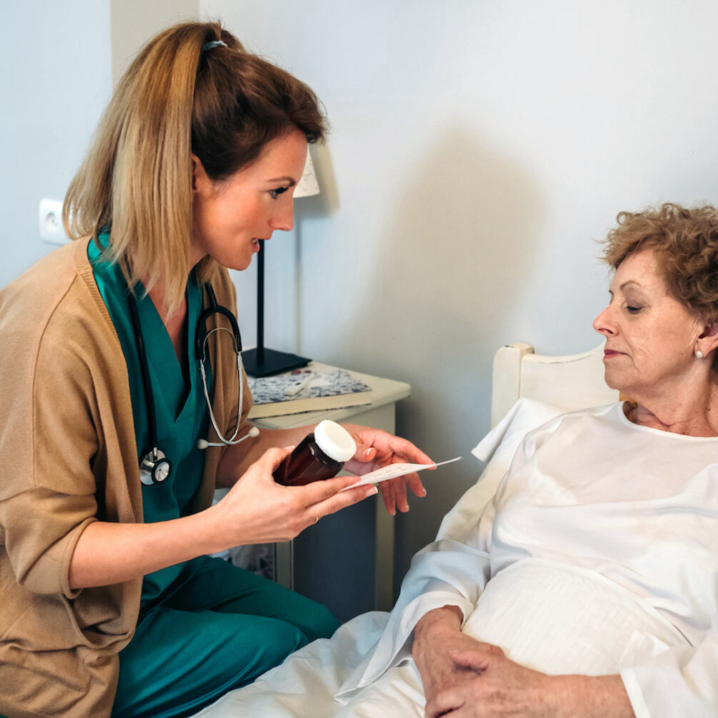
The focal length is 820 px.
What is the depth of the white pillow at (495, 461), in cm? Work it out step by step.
Edges: (539, 402), (435, 539)
True size ≈ 32.6 cm
Size in the image = √((539 − 435)² + (539 − 402)²) = 172 px
Depth = focal length × true size ÷ size in the image = 820 × 32.6 ÷ 172 = 155.4 cm
